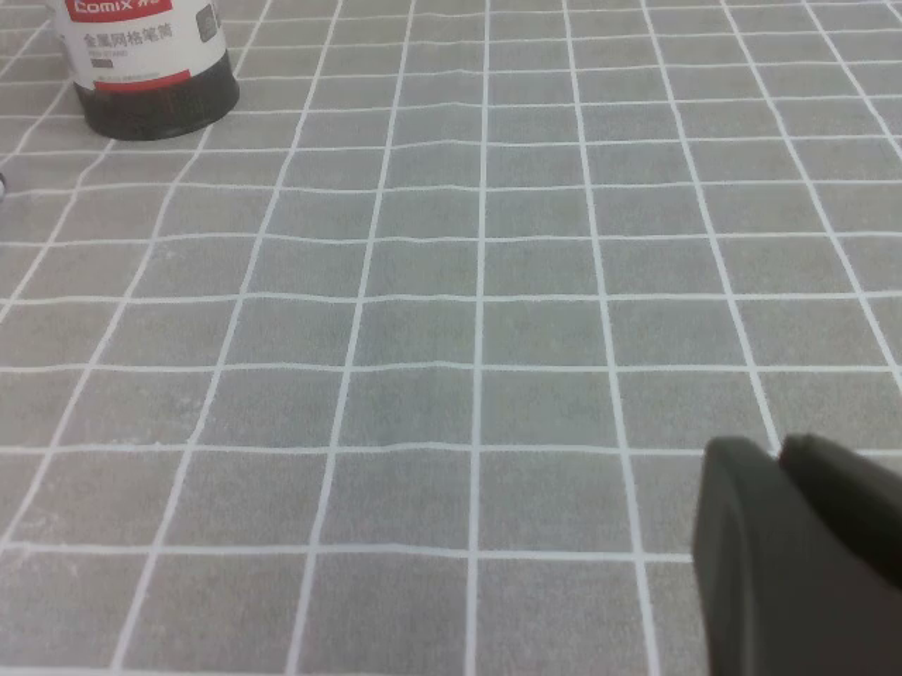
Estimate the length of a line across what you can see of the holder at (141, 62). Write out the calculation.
Actual size ≈ 7.8 cm
Edges: (72, 70), (231, 70)
Apparent size = 231 − 72 = 159 px
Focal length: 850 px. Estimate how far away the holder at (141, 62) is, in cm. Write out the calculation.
Depth = focal length × actual size / apparent size = 850 × 7.8 / 159 = 41.7 cm
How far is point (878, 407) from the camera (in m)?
0.28
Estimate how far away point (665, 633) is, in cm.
23.0
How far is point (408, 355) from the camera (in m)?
0.32
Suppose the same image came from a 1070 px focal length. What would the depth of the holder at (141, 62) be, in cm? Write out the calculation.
Depth = focal length × actual size / apparent size = 1070 × 7.8 / 159 = 52.5 cm
